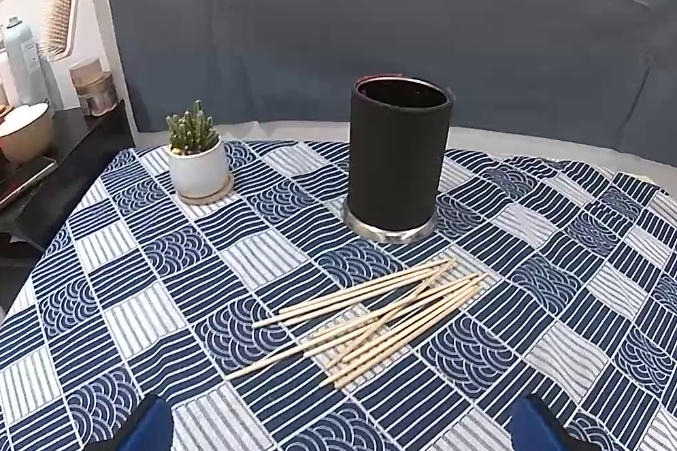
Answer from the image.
The scene depth at the small potted cactus is 47.1 centimetres.
Measured across, the black cylindrical holder comes to 10.1 centimetres.
